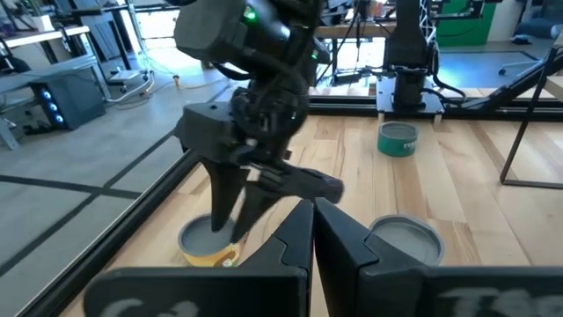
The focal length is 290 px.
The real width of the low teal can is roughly 5.9 centimeters.
